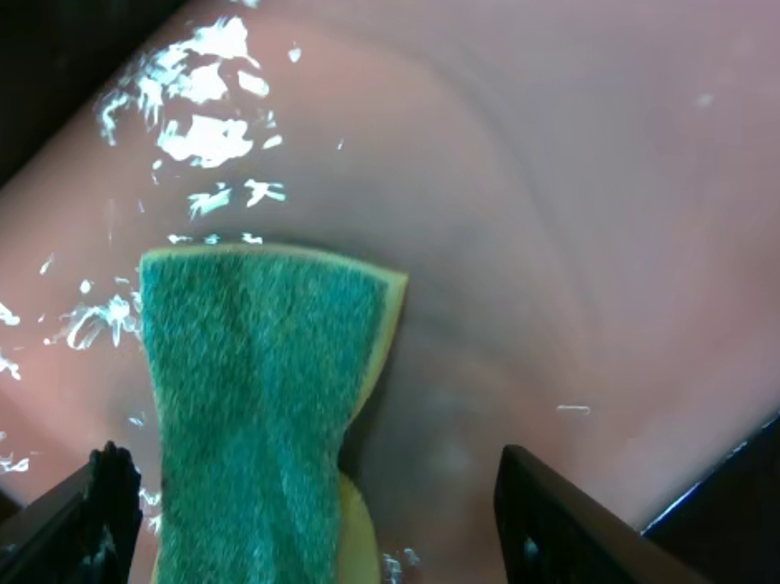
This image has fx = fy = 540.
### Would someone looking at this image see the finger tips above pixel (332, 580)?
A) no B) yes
B

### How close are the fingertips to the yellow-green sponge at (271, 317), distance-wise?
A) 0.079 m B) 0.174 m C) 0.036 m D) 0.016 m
C

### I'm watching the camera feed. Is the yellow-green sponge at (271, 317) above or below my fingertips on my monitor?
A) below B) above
B

